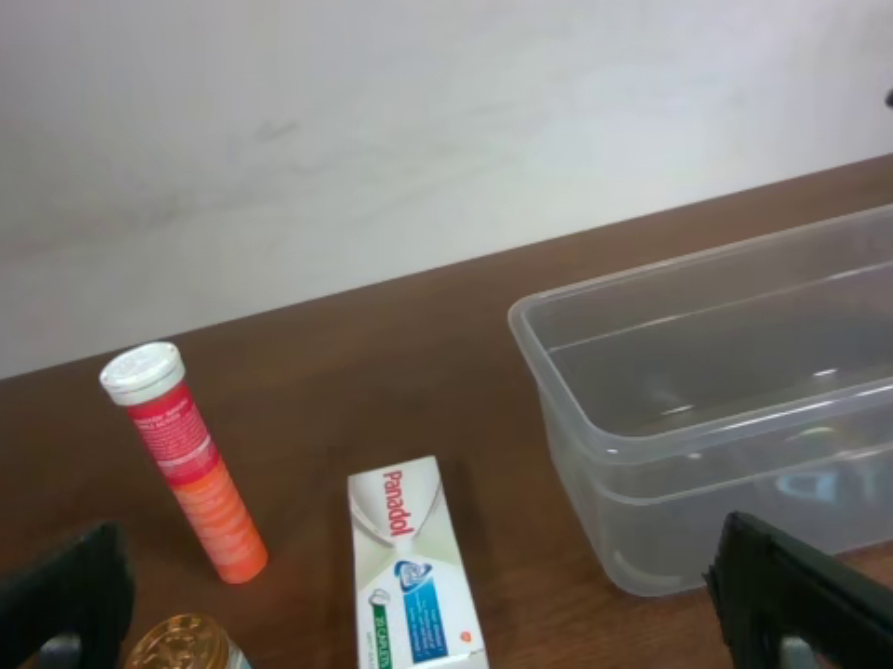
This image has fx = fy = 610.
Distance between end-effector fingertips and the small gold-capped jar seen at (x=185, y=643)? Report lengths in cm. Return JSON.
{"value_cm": 18.6}
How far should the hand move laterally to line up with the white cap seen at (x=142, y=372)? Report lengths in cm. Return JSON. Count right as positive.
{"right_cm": -11.9}
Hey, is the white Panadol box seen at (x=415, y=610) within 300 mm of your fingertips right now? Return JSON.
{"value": true}
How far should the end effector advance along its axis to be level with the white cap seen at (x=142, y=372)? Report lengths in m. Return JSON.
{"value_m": 0.149}
